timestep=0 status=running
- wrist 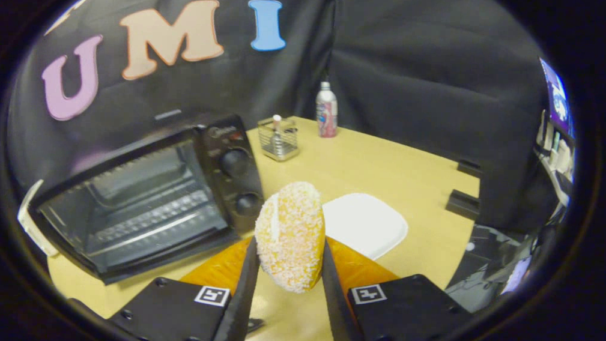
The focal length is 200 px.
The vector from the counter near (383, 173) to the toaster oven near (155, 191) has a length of 49cm.
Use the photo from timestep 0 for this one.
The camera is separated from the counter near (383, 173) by 42cm.
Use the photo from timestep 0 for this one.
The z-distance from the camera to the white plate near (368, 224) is 28cm.
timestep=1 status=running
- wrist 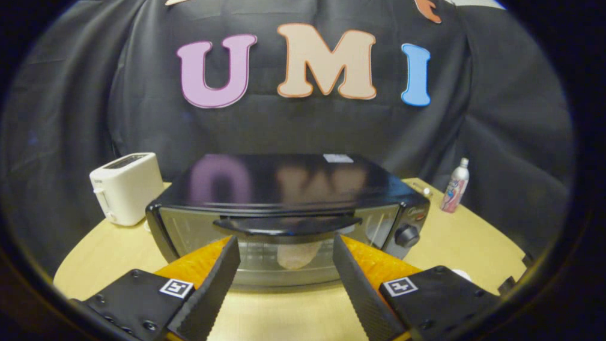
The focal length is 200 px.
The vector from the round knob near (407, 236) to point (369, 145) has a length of 56cm.
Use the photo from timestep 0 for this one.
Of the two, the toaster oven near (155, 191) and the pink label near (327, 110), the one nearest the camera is the toaster oven.
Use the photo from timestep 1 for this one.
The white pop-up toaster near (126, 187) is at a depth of 32cm.
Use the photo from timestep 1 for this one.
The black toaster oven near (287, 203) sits 20cm from the camera.
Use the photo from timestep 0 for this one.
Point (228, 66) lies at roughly 58cm from the camera.
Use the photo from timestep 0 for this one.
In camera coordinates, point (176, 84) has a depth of 49cm.
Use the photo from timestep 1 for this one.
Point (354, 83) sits 61cm from the camera.
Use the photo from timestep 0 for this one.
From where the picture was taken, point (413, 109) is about 72cm away.
